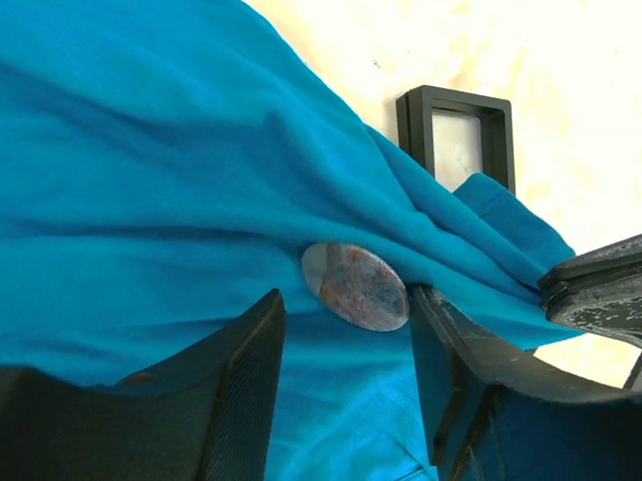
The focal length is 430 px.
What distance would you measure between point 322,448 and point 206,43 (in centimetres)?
18.0

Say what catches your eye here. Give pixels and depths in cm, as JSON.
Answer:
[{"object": "brooch", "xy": [357, 286], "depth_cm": 14.4}]

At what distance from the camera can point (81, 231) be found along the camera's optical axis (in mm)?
165

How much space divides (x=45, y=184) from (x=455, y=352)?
5.89 inches

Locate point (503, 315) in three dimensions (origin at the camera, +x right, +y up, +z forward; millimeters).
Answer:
(58, -24, 133)

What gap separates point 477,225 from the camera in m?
0.14

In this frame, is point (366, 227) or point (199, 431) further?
point (366, 227)

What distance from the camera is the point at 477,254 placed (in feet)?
0.46

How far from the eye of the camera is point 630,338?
121mm

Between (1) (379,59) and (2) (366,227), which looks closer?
(2) (366,227)

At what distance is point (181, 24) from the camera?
0.16m

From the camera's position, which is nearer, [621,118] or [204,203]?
[204,203]

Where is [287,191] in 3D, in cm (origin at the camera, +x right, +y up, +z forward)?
(-1.2, 1.7, 15.4)

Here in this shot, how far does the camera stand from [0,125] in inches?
6.10

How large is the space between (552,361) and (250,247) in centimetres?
23.5

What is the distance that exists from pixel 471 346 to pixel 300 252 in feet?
0.27

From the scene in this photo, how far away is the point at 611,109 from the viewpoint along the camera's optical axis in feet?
1.10

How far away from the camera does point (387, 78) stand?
0.24 meters
